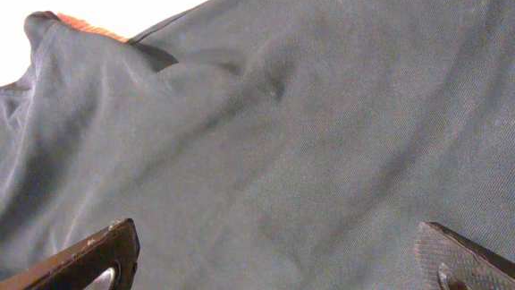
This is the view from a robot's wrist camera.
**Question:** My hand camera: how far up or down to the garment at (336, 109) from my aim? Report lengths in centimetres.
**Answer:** up by 0.7

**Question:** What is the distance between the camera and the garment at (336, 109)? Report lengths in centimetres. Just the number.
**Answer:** 18.0

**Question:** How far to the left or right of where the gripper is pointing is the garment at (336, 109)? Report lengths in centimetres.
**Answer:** right by 3.3

